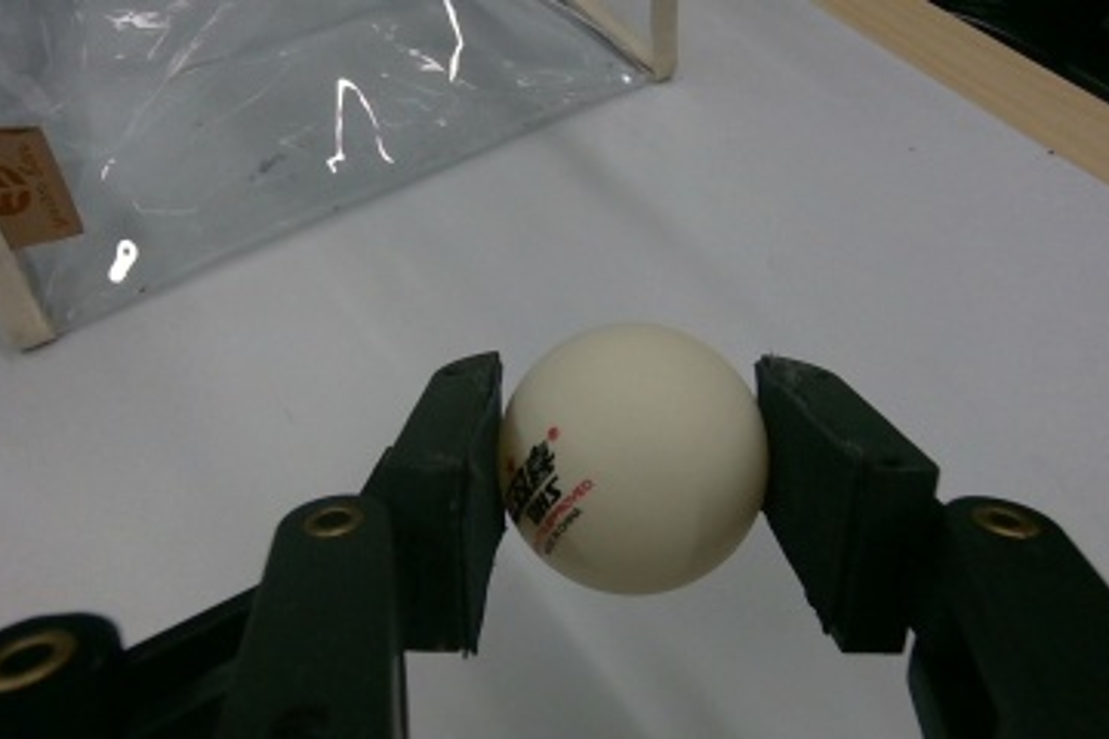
Operator: How wide does the hand have to open to take the white ball at x=633, y=457?
A: 3.4 cm
B: 2.0 cm
C: 5.7 cm
D: 1.2 cm
Robot: A
Operator: Tell me the distance from the camera to the white ball at x=633, y=457.
A: 7.3 cm
B: 2.8 cm
C: 4.5 cm
Robot: A
